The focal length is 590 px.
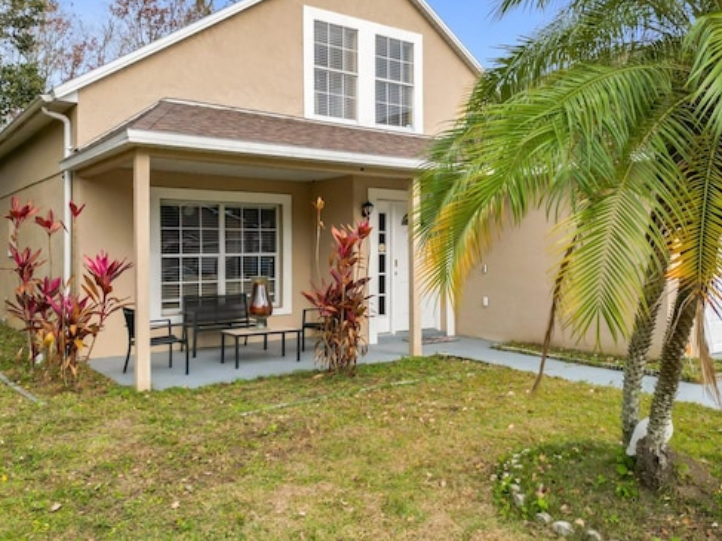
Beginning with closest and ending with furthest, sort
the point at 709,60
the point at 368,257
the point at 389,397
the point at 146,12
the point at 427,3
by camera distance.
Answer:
the point at 709,60, the point at 389,397, the point at 368,257, the point at 427,3, the point at 146,12

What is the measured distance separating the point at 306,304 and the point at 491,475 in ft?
20.9

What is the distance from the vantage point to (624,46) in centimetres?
396

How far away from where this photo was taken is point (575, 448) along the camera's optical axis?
4.64 metres

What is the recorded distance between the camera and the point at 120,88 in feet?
27.7

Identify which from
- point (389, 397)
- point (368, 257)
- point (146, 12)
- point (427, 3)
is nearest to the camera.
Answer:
point (389, 397)

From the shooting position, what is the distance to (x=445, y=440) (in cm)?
515

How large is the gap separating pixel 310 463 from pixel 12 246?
5376 mm

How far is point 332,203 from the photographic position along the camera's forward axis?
996cm

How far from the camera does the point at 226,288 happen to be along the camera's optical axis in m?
9.81

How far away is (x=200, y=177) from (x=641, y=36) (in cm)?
698

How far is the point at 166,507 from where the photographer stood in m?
3.98

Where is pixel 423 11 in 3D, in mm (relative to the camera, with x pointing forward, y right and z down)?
(10993, 1186, -4937)

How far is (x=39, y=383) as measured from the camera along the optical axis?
7.16 m

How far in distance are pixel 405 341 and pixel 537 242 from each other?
9.01 feet

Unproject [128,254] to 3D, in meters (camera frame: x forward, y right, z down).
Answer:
(8.85, -3.45, -0.25)

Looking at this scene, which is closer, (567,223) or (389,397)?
(567,223)

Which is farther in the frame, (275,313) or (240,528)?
(275,313)

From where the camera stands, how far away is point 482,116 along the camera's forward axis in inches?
153

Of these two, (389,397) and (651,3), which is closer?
(651,3)

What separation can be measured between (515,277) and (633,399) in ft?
19.7

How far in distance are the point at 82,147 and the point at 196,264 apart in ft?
7.84

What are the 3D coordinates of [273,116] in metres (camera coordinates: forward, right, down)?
(9.44, -1.40, -2.48)
